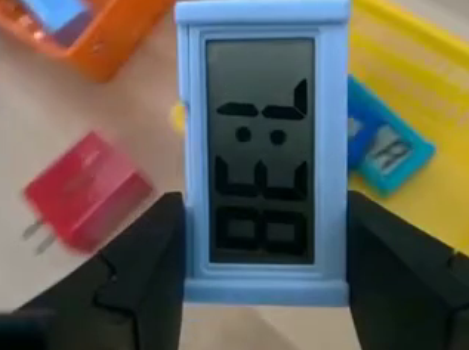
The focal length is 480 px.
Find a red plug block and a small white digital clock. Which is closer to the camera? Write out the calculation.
Red plug block: at (90, 188), depth: about 25.9 cm
Small white digital clock: at (261, 46), depth: about 9.5 cm
Compare the depths: 9.5 < 25.9
Closer: small white digital clock
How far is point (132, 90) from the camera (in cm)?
31.2
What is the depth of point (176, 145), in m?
0.29
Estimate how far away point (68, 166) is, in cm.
26.7
